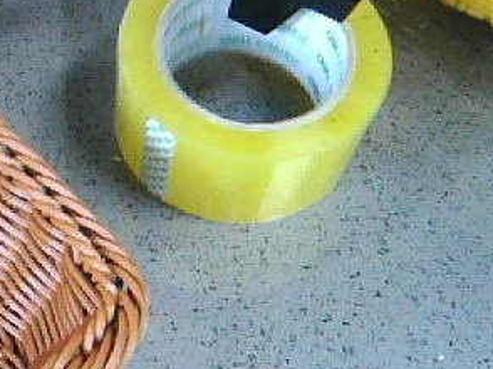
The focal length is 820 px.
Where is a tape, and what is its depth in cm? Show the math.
Location: (215, 166)
Edge pixels: (119, 32), (356, 143)
Size in pixels = √((356 - 119)² + (143 - 32)²) = 262 px
True size ≈ 10.6 cm
Depth = focal length · true size / size in pixels = 820 · 10.6 / 262 = 33.2 cm
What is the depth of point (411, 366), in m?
0.315
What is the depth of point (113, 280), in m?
0.259
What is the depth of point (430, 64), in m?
0.401
